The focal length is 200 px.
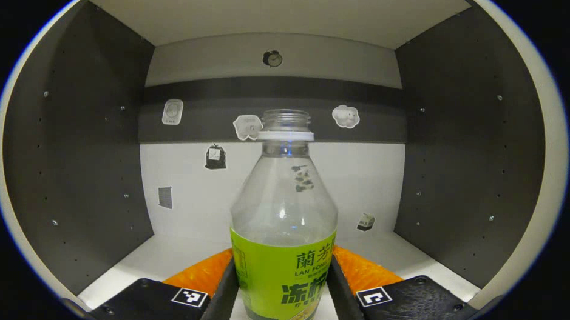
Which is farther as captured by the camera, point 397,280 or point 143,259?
point 143,259

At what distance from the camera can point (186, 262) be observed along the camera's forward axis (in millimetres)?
237

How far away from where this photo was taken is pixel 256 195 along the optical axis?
93 mm

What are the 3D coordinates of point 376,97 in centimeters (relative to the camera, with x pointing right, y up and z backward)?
(16.3, 12.7, -30.3)

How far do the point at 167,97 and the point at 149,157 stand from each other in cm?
12.3

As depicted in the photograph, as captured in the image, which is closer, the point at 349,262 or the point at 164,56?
the point at 349,262

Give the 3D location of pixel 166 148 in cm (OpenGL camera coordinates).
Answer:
(-19.9, 2.3, -28.3)

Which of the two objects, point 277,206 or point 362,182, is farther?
point 362,182

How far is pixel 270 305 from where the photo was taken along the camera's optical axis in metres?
0.089

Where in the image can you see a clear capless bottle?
(284,226)

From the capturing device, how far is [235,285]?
0.328 ft

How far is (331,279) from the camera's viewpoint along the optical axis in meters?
0.099

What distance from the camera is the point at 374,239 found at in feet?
1.042

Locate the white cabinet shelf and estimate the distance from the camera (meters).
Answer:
(144,263), 0.204 meters

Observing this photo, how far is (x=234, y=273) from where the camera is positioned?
0.104 meters

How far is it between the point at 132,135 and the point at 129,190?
0.105 m

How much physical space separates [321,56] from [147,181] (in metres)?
0.400

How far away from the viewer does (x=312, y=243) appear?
0.083 metres

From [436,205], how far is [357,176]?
0.149 meters
